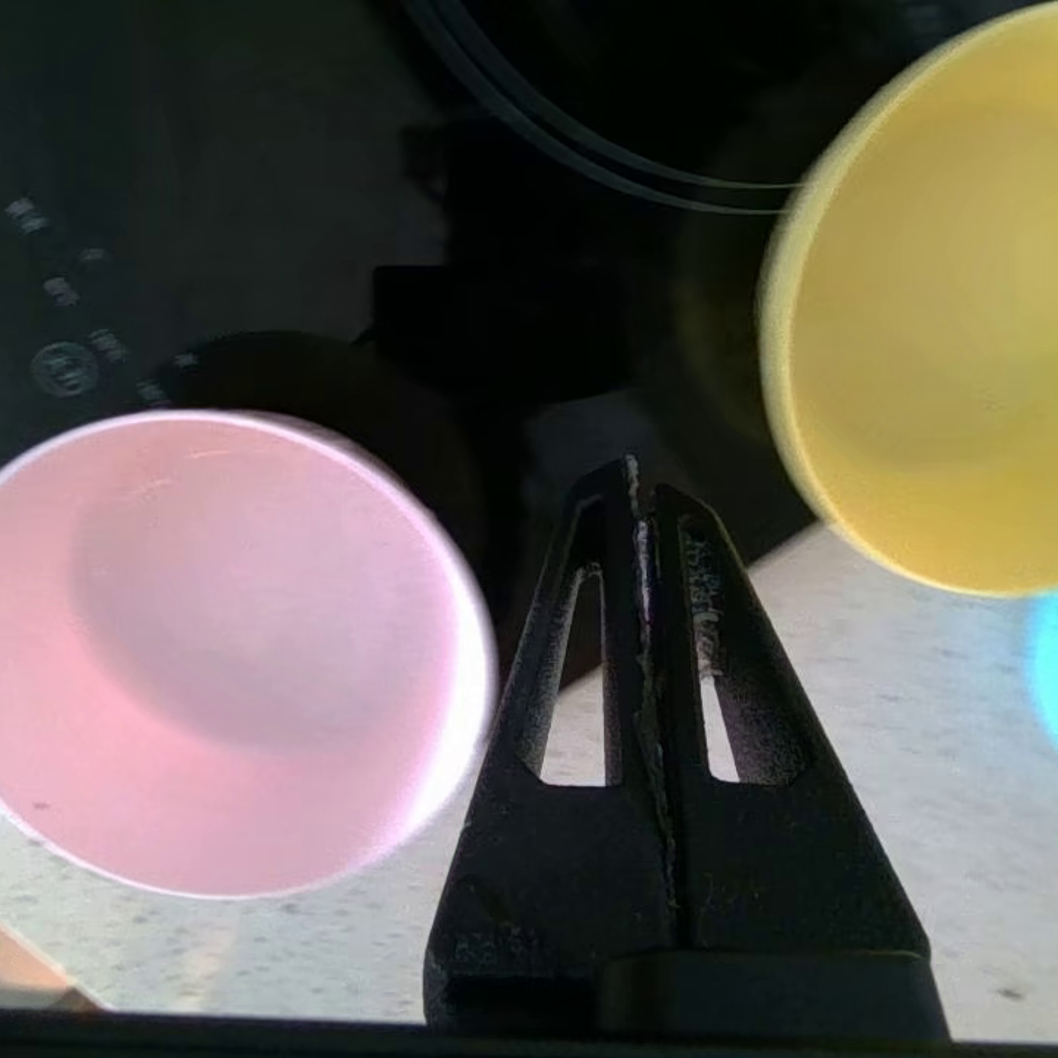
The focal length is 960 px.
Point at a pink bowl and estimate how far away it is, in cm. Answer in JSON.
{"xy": [206, 654], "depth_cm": 26.2}
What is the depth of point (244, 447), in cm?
24.1
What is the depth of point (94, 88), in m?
0.21
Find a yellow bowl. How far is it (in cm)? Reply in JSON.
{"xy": [1057, 285], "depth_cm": 22.6}
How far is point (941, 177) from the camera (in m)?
0.22
